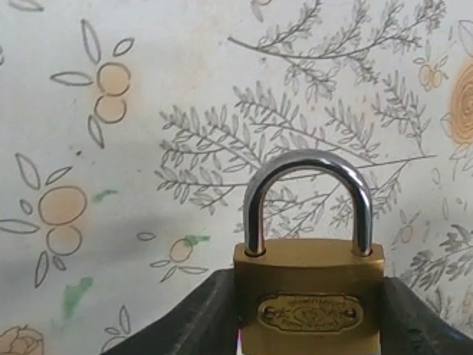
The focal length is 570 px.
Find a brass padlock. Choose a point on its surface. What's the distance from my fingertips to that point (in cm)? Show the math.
Where the fingertips would meet: pixel (308, 289), depth ≈ 14.9 cm
Brass padlock: pixel (306, 293), depth ≈ 13.4 cm
Ahead = object depth - fingertip depth = 13.4 - 14.9 = -1.5 cm
Right of the fingertips ≈ 0.0 cm
Down from the fingertips ≈ -0.1 cm
Straight-line distance = √(ahead² + right² + down²) = √((-1.5)² + 0.0² + (-0.1)²) = 1.5 cm
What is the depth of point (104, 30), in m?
0.15
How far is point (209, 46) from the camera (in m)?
0.17
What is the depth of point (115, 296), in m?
0.17
